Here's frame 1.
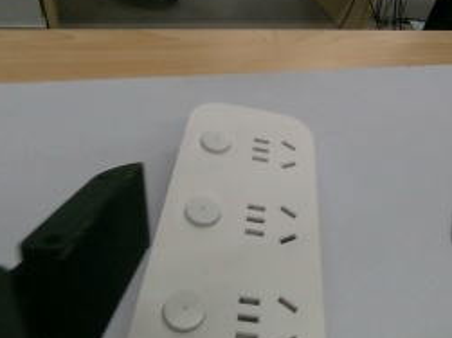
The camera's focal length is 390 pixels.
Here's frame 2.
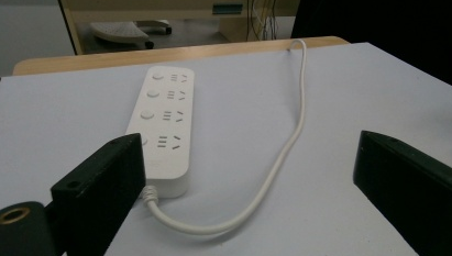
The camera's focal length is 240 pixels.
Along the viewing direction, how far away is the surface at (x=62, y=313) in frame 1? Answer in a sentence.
From the lens, the surface at (x=62, y=313) in frame 1 is about 7.0 cm away.
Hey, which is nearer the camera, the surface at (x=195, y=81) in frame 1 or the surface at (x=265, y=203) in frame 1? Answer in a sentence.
Looking at the surface at (x=195, y=81) in frame 1 and the surface at (x=265, y=203) in frame 1, what sits nearer the lens is the surface at (x=265, y=203) in frame 1.
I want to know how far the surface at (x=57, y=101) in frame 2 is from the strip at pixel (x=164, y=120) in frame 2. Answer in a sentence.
A straight line from the surface at (x=57, y=101) in frame 2 to the strip at pixel (x=164, y=120) in frame 2 would be 16.2 cm long.
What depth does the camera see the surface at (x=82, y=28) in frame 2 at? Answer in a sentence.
The camera is separated from the surface at (x=82, y=28) in frame 2 by 183.9 cm.
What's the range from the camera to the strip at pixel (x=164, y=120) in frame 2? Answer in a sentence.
The distance from the camera to the strip at pixel (x=164, y=120) in frame 2 is 27.0 cm.
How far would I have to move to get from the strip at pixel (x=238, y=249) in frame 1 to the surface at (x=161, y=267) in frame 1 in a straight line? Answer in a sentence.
The strip at pixel (x=238, y=249) in frame 1 and the surface at (x=161, y=267) in frame 1 sit about 3.1 cm from each other.
